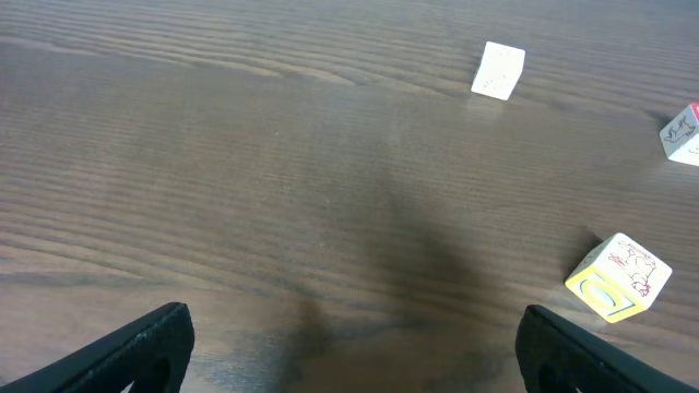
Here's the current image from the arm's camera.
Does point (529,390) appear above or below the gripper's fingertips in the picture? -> Below.
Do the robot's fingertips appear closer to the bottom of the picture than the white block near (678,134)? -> Yes.
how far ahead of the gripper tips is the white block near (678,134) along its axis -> Roughly 0.179 meters.
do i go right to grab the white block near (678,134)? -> yes
